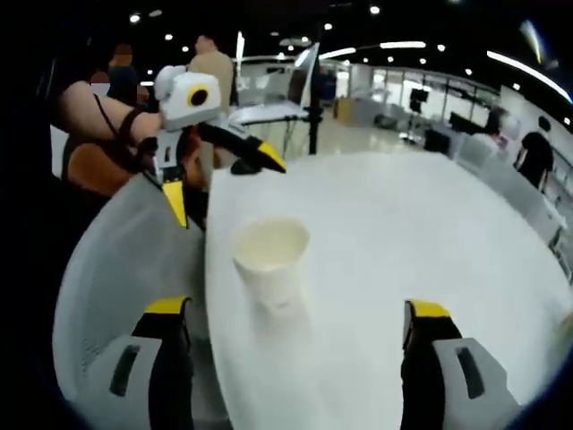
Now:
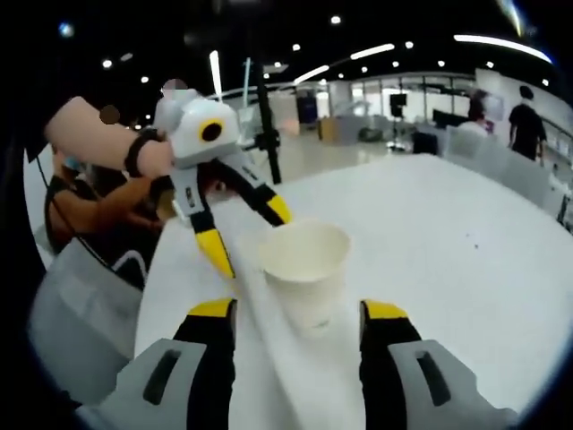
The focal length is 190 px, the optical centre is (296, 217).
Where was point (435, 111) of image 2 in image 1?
[453, 114]
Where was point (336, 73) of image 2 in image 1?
[361, 56]
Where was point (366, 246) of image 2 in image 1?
[397, 214]
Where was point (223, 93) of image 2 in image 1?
[243, 58]
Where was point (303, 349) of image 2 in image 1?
[366, 274]
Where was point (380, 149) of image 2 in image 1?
[392, 137]
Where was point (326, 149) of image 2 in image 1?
[339, 127]
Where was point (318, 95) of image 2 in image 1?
[338, 74]
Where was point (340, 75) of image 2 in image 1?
[365, 60]
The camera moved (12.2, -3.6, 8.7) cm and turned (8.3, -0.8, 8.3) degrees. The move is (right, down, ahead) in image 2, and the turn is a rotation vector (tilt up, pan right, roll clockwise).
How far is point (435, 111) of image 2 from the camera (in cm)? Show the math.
Match in image 1: (453, 114)
Lens distortion: too large to triangulate
Depth ≈ 327.5 cm
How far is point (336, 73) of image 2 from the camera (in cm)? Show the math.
Match in image 1: (361, 56)
Lens distortion: too large to triangulate
Depth ≈ 458.7 cm
